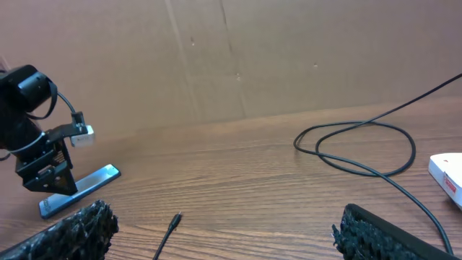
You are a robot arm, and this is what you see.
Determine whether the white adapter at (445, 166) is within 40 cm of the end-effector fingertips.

Yes

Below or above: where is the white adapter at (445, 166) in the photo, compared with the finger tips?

Above

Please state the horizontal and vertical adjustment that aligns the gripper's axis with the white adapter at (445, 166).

Right 26.5 cm and down 8.9 cm

